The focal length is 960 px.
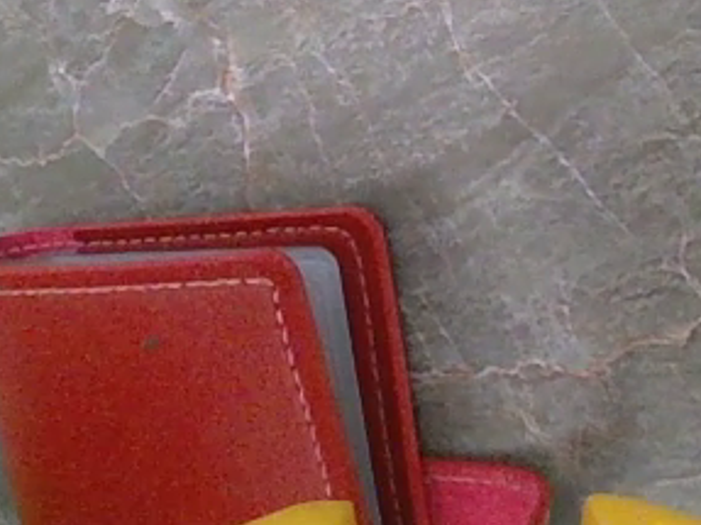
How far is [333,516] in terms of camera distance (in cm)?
8.8

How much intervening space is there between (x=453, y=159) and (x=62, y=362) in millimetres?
65

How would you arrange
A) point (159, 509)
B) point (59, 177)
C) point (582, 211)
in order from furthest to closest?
1. point (59, 177)
2. point (159, 509)
3. point (582, 211)

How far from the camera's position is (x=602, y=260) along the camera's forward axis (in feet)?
0.426

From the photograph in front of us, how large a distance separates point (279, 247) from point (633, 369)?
5.4 cm

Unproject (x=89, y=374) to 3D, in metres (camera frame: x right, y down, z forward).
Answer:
(-0.038, 0.016, 0.147)

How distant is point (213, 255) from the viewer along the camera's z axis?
133mm

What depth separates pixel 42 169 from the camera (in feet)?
0.567

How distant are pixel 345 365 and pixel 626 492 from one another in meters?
0.045

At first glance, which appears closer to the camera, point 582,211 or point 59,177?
point 582,211

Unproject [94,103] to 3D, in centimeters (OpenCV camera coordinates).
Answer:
(-4.3, -2.7, 16.4)

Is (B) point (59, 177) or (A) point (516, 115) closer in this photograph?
(A) point (516, 115)

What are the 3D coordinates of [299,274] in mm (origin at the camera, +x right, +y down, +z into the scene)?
(-7, 1, 130)

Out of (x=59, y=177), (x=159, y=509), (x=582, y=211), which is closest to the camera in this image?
(x=582, y=211)

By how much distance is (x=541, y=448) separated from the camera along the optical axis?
14.2 cm

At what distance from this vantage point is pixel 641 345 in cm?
13.1

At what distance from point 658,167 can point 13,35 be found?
111mm

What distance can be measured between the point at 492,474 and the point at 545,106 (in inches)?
2.20

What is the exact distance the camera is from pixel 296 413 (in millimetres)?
133

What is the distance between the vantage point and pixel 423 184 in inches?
5.49

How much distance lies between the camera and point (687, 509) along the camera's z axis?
0.440ft

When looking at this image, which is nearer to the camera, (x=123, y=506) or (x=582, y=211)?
(x=582, y=211)
